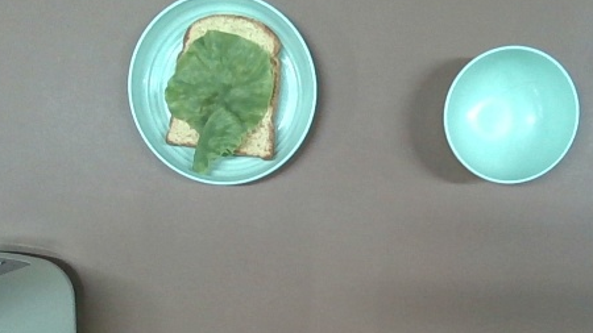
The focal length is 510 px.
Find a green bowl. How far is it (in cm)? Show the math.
Location: (510, 104)
Edge pixels: (511, 46), (511, 183)
Apparent span = 183 - 46 = 137 px
Real span ≈ 13.6 cm
Distance from the camera = focal length * real span / apparent span = 510 * 13.6 / 137 = 50.6 cm
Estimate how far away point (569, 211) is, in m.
0.57
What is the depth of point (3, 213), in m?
0.58
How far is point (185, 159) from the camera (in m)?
0.56
